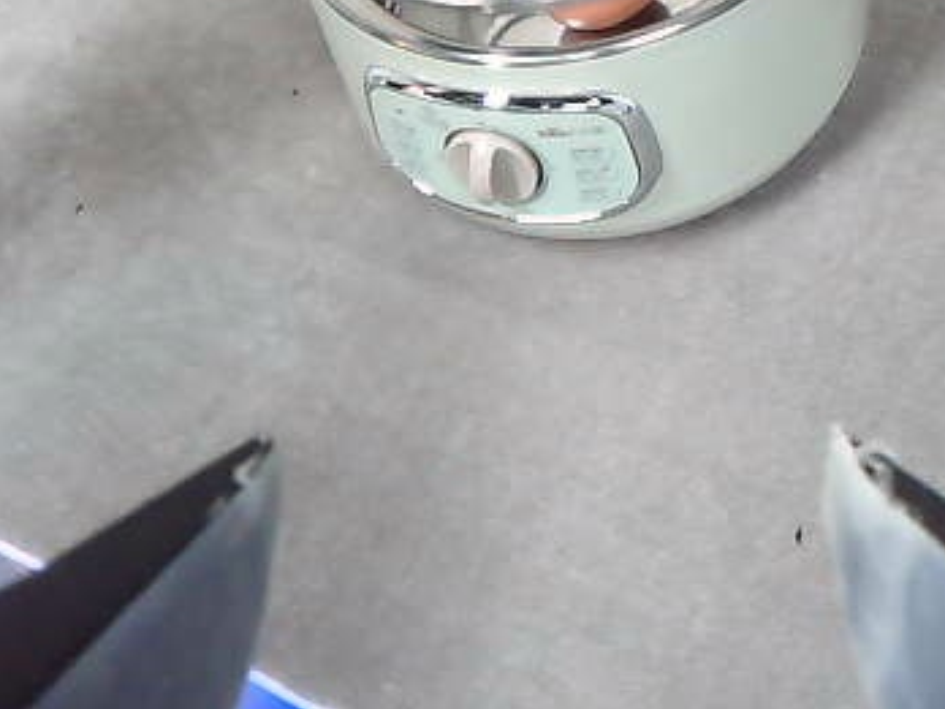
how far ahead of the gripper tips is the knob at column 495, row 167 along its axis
336 mm
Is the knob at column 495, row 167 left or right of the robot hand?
left
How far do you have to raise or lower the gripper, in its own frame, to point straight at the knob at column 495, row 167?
down by 75 mm
